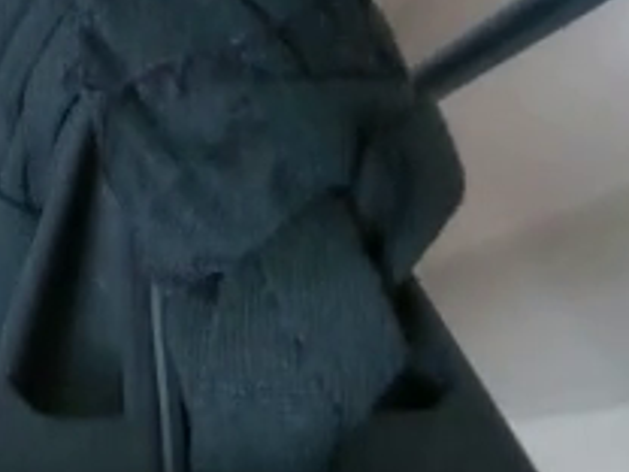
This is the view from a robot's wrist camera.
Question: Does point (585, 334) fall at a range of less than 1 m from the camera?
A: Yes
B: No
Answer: A

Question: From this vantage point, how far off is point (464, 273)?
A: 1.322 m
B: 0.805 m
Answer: B

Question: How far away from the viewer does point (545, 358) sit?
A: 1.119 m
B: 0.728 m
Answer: B

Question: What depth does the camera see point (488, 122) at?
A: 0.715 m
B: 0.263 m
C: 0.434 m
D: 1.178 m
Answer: A

